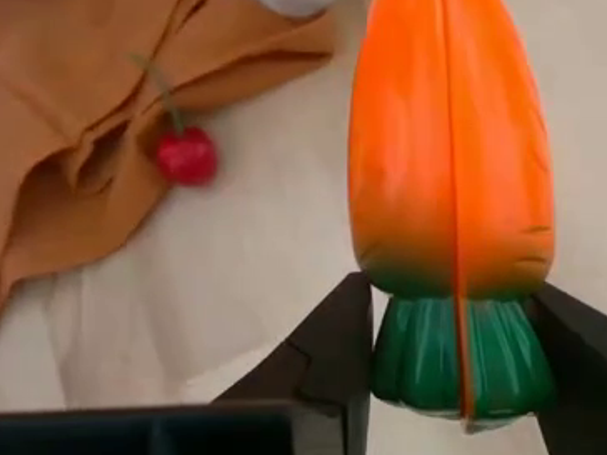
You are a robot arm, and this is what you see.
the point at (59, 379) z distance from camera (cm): 24.8
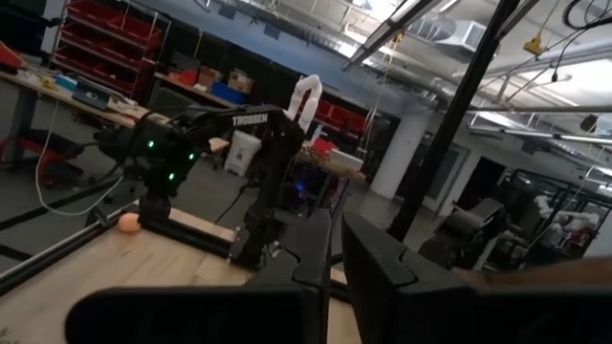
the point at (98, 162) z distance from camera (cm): 312.8
